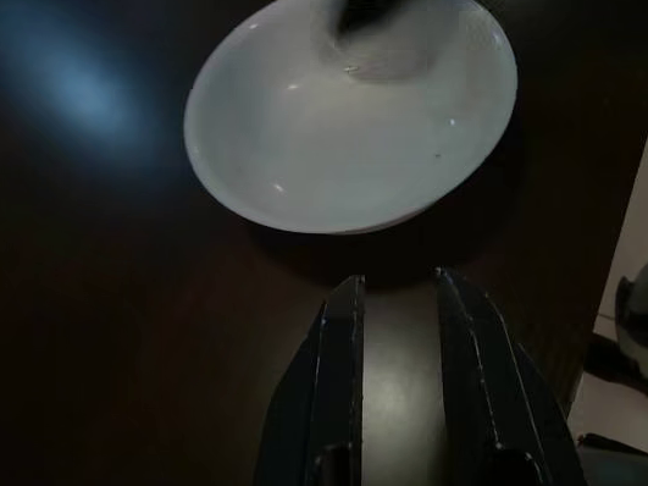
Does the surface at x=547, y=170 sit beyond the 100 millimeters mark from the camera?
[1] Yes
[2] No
1
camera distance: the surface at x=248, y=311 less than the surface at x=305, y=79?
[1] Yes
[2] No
1
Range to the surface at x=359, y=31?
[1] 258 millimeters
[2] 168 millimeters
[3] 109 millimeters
1
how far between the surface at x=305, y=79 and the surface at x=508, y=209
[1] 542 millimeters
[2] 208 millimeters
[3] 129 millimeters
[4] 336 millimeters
3
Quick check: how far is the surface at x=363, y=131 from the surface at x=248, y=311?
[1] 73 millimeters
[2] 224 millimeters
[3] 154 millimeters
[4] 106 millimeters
4
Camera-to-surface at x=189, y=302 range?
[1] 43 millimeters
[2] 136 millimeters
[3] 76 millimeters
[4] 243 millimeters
4
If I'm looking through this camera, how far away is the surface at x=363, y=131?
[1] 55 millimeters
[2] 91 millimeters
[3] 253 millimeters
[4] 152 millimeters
3
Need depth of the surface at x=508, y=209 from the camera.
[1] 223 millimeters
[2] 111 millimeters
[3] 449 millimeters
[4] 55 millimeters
1
